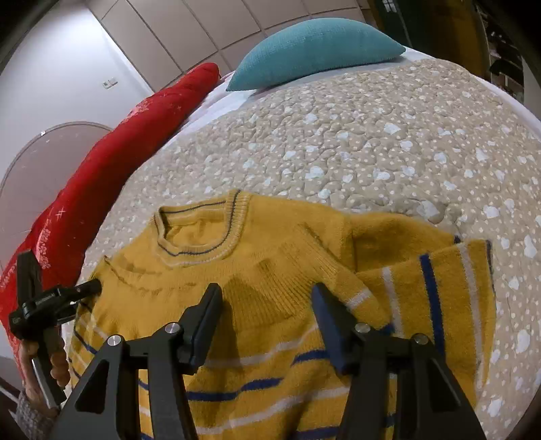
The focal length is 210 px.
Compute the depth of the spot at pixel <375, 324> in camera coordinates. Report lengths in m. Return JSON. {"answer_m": 0.082}
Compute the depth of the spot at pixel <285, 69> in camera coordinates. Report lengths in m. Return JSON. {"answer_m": 0.359}
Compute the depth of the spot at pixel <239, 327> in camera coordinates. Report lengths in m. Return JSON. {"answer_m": 0.108}
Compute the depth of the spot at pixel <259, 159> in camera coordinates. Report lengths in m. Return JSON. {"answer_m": 0.222}
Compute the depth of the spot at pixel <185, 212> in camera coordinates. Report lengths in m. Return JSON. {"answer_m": 0.207}
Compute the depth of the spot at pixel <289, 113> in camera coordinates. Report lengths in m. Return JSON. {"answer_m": 0.249}
